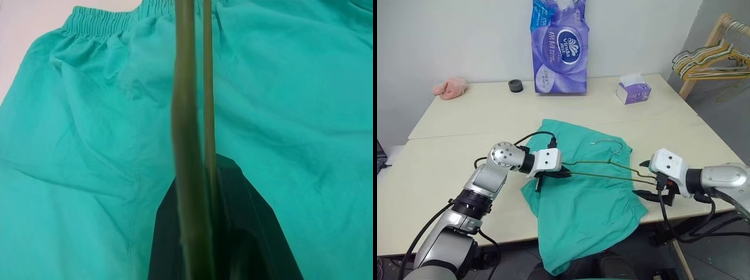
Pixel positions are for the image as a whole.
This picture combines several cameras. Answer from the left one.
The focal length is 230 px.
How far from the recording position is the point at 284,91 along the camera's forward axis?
146mm

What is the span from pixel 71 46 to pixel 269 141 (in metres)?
0.183

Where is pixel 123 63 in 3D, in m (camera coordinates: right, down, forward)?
(-0.051, -0.062, 0.182)

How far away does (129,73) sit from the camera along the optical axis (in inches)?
6.65

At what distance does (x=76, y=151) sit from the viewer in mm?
163

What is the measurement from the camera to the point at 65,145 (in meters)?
0.168

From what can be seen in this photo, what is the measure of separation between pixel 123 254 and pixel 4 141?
0.141 m

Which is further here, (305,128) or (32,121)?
(32,121)

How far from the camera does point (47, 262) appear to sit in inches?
5.53

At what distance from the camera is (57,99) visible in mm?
186

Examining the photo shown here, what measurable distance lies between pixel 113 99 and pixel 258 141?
0.108m

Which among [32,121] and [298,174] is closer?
[298,174]

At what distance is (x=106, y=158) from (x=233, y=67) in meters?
0.105

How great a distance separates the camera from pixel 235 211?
0.062 m

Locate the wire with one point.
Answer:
[185,146]

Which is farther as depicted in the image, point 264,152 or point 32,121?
point 32,121

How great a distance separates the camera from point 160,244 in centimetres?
6.1

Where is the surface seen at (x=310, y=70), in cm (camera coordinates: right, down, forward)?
(8.0, -4.6, 14.8)
